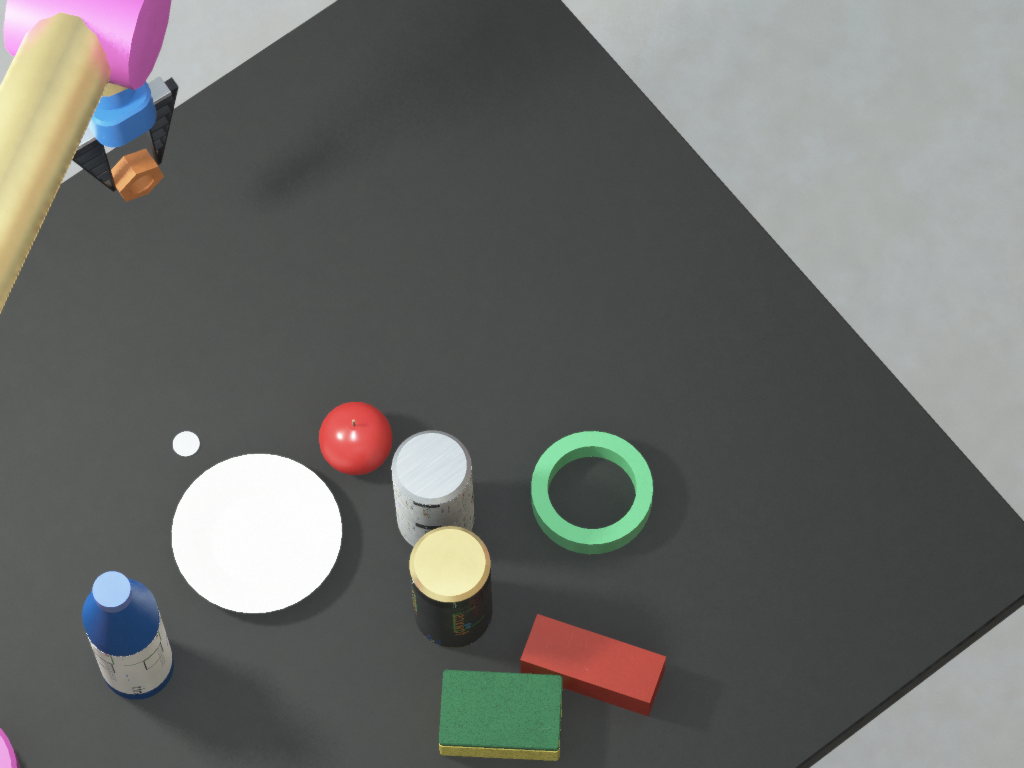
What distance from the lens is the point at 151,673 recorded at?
9.136 feet

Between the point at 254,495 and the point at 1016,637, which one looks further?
the point at 1016,637

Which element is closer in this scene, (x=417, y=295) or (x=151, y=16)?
(x=151, y=16)

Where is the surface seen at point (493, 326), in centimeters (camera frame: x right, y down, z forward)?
(-1.6, -5.0, 296.3)

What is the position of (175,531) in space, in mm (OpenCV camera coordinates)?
(-285, 125, 2867)

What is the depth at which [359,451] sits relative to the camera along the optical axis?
2.86 metres

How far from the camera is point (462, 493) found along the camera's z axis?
277.9 cm

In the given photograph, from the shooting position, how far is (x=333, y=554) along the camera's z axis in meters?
2.86

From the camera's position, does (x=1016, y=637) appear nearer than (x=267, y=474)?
No

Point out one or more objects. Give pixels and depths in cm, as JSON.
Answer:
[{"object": "can", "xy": [451, 586], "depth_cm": 273.7}, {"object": "sponge", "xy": [500, 715], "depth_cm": 278.6}]

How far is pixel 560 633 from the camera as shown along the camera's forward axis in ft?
9.22

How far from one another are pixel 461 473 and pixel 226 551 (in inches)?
9.28

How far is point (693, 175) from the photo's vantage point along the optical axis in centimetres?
301.9

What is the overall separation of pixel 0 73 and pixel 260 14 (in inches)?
12.40

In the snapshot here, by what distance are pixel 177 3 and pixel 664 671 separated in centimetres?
148.0

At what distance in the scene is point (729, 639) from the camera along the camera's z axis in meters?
2.85

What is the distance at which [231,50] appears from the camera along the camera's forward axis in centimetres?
400.5

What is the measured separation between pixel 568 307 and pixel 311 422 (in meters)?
0.25
